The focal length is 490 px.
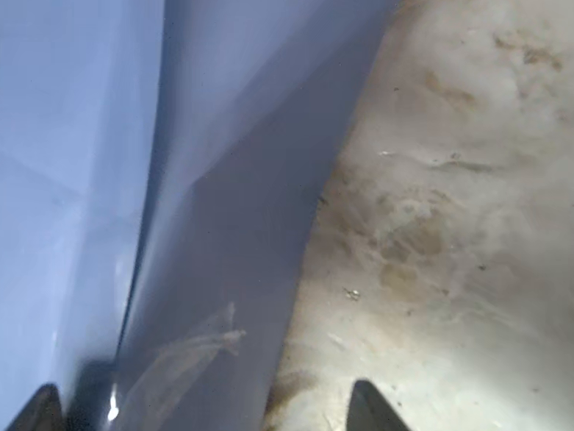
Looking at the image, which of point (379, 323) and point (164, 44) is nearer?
point (164, 44)

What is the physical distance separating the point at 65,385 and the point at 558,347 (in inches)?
4.40

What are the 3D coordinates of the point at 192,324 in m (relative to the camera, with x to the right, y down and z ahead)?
(-0.020, 0.020, 0.105)

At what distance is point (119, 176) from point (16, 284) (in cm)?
3.5

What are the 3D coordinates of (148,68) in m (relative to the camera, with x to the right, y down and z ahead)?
(-0.025, -0.025, 0.083)

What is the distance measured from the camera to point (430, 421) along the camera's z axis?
14.8 centimetres

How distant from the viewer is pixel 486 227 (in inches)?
5.44

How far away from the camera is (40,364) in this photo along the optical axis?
0.098 metres

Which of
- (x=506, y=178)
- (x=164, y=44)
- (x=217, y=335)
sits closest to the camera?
(x=164, y=44)

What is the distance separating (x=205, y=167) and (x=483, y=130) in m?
0.081

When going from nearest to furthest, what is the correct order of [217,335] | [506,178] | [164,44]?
[164,44]
[217,335]
[506,178]

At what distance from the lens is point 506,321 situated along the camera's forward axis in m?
0.138

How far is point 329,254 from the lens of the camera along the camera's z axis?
0.512 ft

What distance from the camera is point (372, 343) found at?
15.3 cm

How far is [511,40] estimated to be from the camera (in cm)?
13.2

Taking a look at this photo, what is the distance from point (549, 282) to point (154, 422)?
3.79 inches

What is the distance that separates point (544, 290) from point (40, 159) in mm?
120

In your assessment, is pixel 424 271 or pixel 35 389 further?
pixel 424 271

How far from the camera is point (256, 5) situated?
8.8cm

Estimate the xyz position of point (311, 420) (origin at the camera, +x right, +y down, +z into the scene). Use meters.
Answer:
(0.005, 0.055, 0.162)

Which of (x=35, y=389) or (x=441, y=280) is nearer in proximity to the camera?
(x=35, y=389)

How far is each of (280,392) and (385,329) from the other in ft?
0.130

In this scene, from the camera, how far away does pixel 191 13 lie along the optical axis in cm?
8.4
